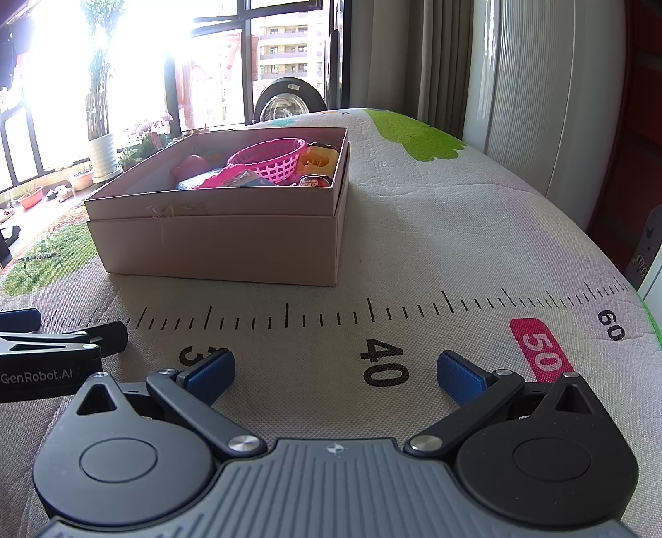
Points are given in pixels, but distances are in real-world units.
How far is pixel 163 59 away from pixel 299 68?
117.7 cm

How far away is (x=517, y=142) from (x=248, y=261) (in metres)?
0.587

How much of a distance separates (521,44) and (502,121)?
0.581 feet

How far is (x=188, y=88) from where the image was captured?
2046 mm

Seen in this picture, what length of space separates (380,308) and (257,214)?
0.088 m

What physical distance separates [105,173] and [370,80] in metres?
2.345

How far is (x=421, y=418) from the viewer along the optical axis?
4.75 inches

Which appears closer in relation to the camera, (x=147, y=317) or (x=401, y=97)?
(x=147, y=317)

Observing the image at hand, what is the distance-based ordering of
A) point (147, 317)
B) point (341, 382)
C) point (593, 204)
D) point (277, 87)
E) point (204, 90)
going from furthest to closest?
point (204, 90)
point (277, 87)
point (593, 204)
point (147, 317)
point (341, 382)

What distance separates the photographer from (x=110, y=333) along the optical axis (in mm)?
121

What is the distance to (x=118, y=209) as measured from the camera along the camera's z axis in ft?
0.542

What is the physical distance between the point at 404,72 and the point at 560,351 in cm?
71.5

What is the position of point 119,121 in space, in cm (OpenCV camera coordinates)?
(-186.9, -131.6, 192.3)

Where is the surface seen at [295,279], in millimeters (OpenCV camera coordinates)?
(-25, 3, 192)

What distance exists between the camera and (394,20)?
528 millimetres

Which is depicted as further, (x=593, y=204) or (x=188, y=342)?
(x=593, y=204)

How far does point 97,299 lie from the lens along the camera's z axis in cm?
17.7

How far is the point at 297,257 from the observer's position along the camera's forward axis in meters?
0.183

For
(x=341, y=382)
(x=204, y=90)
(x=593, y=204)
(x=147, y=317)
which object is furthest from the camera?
(x=204, y=90)

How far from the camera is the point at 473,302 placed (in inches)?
7.12

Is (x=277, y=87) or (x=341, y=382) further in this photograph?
(x=277, y=87)

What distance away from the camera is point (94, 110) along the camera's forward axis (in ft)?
5.352

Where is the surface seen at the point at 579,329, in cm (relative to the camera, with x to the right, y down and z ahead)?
(16.8, 3.8, 16.0)
